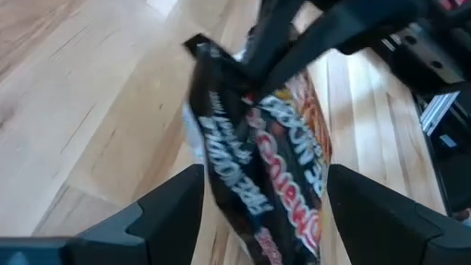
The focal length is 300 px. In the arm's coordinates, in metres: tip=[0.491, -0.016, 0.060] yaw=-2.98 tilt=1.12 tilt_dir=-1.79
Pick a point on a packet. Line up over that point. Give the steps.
Packet: at (262, 141)
Going straight down, the gripper lands at: (233, 199)
Gap right in the picture ≈ 0.005 m
Gap up in the picture ≈ 0.022 m
Picture right, in the arm's axes = (cos(yaw), sin(yaw)) = (cos(-2.98), sin(-2.98)) = (-0.987, -0.161)
Picture up, in the arm's axes = (-sin(yaw), cos(yaw)) = (0.161, -0.987)
Move = gap right · picture right + gap up · picture up = 0.005 · (-0.987, -0.161) + 0.022 · (0.161, -0.987) = (-0.001, -0.023) m
Target = tip + move = (0.491, -0.016) + (-0.001, -0.023) = (0.490, -0.039) m
Length of the move = √((-0.001)² + (-0.023)²) = 0.023 m
Lined up already (within 0.02 m)? 0.023 ≥ 0.02, so no
